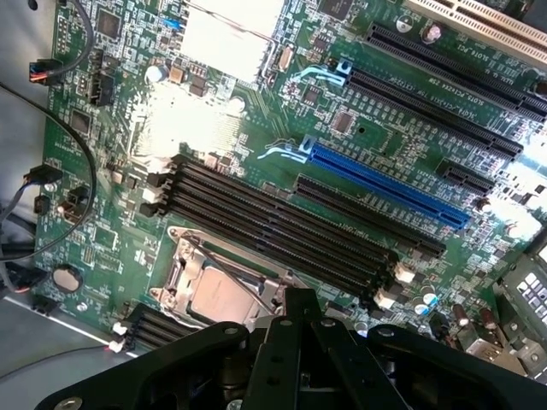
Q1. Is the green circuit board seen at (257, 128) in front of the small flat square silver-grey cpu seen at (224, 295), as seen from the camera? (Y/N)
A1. Y

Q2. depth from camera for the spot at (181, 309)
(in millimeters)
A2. ~239 millimeters

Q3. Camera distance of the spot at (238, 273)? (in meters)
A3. ~0.219 meters

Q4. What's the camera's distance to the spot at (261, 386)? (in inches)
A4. ~2.9 inches

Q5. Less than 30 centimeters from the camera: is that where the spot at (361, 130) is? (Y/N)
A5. Y

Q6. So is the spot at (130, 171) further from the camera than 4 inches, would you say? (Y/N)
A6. Y

